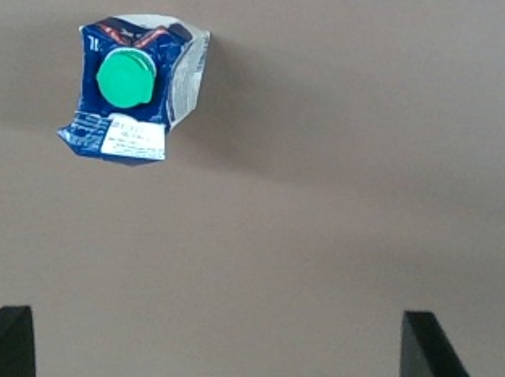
camera range to the green cap	365 mm.
grip width for the green cap	35 mm.
